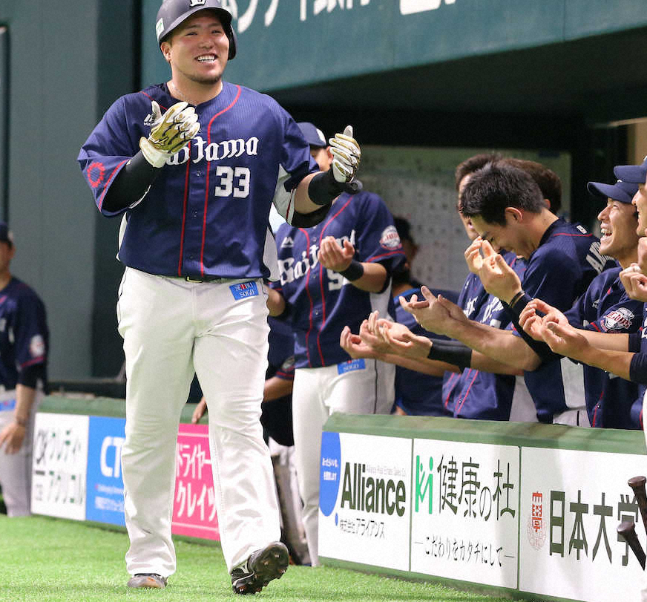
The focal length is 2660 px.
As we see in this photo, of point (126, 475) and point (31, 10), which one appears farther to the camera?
point (31, 10)

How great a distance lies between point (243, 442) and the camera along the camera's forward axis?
913cm

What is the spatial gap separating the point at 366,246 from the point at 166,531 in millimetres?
3525

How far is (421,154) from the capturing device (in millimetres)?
18294

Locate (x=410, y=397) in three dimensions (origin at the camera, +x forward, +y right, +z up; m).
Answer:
(13.14, 0.43, -0.48)

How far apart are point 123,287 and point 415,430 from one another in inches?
67.7

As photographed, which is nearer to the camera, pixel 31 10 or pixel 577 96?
pixel 577 96

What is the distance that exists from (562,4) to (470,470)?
10.9 ft

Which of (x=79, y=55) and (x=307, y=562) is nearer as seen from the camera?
(x=307, y=562)

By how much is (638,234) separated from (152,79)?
11.0 metres

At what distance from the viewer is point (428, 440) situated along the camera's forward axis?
1040 cm

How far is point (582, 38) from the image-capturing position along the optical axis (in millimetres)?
12341

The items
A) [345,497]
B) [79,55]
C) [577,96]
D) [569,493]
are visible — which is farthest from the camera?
[79,55]

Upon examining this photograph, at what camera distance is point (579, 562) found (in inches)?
349

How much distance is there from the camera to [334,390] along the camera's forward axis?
1249cm

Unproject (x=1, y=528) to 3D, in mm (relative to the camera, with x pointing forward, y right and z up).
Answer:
(15353, -1860, -1314)

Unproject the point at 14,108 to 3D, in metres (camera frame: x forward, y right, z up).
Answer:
(20.54, -2.39, 1.48)

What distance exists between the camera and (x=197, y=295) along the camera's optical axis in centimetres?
911

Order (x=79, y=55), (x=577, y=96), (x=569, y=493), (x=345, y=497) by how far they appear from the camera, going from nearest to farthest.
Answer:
1. (x=569, y=493)
2. (x=345, y=497)
3. (x=577, y=96)
4. (x=79, y=55)

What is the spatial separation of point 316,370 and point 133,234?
140 inches

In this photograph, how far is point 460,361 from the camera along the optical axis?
33.6 feet

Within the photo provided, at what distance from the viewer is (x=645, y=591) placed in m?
7.22

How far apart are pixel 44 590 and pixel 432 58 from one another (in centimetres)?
525
